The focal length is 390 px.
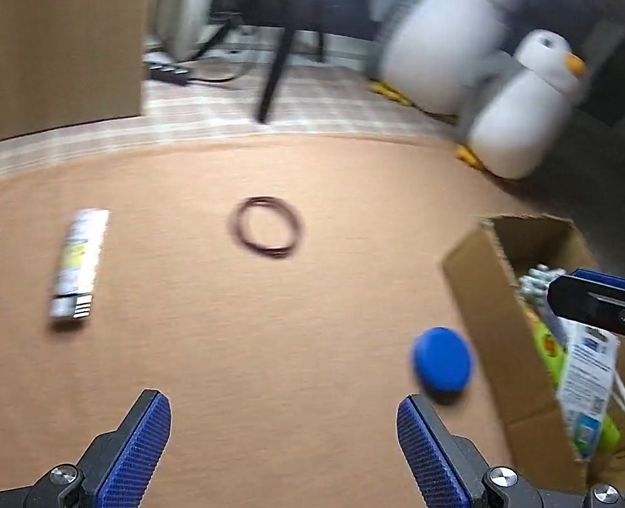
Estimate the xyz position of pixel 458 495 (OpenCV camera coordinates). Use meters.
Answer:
(0.032, 0.050, 0.067)

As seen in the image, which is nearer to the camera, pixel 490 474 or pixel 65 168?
pixel 490 474

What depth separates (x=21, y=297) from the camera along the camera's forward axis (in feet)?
0.63

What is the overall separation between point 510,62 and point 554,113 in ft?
0.24

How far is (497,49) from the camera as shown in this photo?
1.289 feet

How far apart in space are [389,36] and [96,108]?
35.4cm

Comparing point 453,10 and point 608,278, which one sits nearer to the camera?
point 608,278

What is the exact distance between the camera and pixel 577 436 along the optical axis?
0.725 feet

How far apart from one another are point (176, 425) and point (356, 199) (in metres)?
0.23

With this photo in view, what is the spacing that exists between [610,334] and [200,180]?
14.29 inches

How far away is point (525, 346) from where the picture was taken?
0.785 feet

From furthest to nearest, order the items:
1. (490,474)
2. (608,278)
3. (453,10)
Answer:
(453,10) > (608,278) > (490,474)

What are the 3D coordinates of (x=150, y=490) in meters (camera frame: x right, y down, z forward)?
(-0.084, 0.123, 0.163)

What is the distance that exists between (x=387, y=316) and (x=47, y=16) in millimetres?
353

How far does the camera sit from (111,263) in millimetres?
229

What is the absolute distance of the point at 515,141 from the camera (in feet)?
1.30

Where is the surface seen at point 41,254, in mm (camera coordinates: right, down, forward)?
(-179, -4, 213)

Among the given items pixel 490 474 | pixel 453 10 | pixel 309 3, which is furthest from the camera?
pixel 453 10

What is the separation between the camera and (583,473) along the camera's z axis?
0.594 feet

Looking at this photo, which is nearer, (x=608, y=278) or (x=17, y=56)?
(x=608, y=278)

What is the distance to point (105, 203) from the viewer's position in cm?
25.1

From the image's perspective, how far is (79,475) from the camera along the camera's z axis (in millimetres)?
62

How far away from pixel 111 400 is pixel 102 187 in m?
0.16
